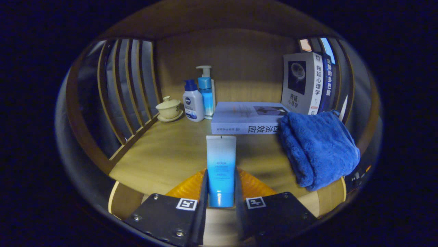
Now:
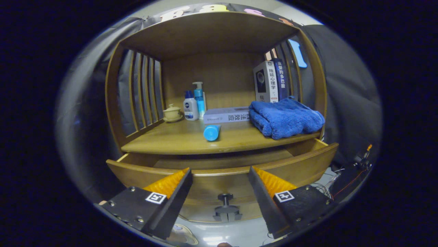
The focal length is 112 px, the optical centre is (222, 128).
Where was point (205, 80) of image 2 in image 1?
[214, 62]
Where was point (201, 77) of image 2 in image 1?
[208, 59]
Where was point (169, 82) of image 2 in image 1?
[165, 65]
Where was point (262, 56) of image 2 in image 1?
[296, 42]
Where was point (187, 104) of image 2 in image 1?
[187, 99]
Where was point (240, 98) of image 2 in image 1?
[261, 91]
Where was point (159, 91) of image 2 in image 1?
[151, 79]
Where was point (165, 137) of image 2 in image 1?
[157, 162]
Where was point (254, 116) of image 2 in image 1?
[292, 145]
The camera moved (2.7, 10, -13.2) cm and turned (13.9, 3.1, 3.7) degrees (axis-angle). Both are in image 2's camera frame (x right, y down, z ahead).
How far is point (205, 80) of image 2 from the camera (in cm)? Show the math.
Same point in image 1: (214, 62)
Lens distortion: too large to triangulate
Estimated depth ≈ 49.5 cm
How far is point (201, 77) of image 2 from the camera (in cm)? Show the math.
Same point in image 1: (208, 59)
Lens distortion: too large to triangulate
Estimated depth ≈ 48.9 cm
